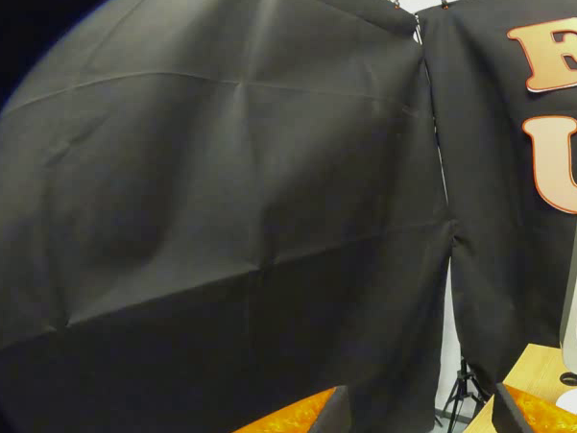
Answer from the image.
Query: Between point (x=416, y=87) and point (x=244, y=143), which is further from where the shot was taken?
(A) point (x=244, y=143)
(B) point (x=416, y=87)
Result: B
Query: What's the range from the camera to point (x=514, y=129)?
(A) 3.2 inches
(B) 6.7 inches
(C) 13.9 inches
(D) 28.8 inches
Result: D
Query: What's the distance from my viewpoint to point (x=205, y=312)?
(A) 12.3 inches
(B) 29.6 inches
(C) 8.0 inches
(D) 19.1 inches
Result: D
